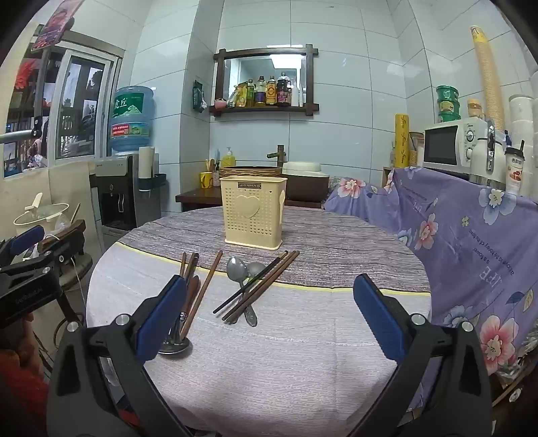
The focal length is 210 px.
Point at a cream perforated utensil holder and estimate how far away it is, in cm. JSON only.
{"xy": [254, 215], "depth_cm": 44.9}
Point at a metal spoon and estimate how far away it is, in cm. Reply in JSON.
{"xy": [175, 343], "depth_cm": 18.6}
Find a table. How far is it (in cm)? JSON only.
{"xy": [303, 353], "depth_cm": 19.3}
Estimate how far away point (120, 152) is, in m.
0.919
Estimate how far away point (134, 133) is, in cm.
89.2
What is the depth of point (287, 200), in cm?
100.1
